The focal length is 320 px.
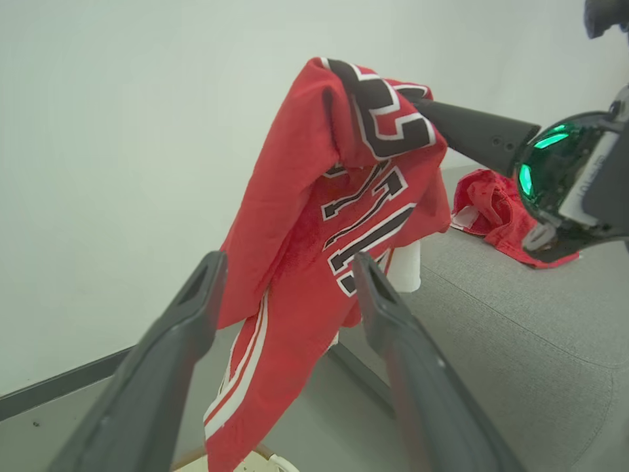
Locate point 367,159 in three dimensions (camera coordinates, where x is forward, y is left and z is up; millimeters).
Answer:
(159, -26, 37)

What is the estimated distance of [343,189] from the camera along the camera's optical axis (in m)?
0.19

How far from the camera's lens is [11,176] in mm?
340

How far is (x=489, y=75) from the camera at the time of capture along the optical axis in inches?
37.02

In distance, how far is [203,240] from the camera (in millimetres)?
580

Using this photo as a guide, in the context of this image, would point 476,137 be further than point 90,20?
No

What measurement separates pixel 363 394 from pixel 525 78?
3.733 ft

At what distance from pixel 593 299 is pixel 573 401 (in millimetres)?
158

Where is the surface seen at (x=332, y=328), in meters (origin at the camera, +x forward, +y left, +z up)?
(0.185, -0.011, -0.054)

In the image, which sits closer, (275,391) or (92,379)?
(275,391)

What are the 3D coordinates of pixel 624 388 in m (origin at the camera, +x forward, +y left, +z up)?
(0.376, -0.371, -0.181)

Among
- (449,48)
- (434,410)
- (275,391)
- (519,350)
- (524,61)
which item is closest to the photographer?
(434,410)

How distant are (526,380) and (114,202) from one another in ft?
1.97

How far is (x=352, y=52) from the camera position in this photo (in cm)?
59.4

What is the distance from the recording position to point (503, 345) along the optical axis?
41.2 centimetres

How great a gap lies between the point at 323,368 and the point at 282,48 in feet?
1.99

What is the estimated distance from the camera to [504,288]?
0.45 metres

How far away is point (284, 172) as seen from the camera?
0.504ft

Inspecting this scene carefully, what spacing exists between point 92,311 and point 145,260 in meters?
0.12

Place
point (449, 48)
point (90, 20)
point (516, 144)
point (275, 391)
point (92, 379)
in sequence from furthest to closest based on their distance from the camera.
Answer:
point (449, 48), point (92, 379), point (90, 20), point (275, 391), point (516, 144)

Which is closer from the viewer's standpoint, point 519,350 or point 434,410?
point 434,410

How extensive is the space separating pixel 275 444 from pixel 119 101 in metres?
0.57

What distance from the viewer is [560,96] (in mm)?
1343
